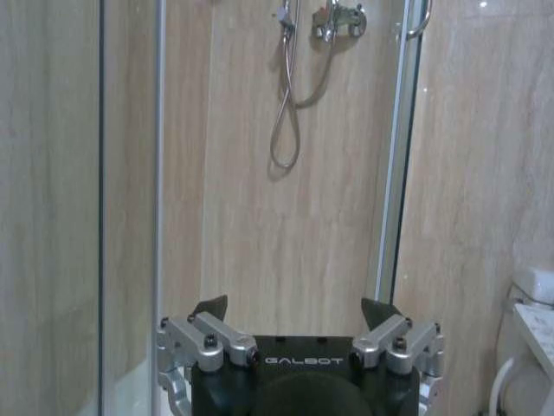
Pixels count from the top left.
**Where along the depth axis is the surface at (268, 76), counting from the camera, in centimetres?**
118 cm.

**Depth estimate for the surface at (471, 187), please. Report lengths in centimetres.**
98 cm.

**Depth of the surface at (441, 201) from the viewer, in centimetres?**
101 cm.

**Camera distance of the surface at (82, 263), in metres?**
0.78 m.

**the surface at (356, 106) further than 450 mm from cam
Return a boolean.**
True

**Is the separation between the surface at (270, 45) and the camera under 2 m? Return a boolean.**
True

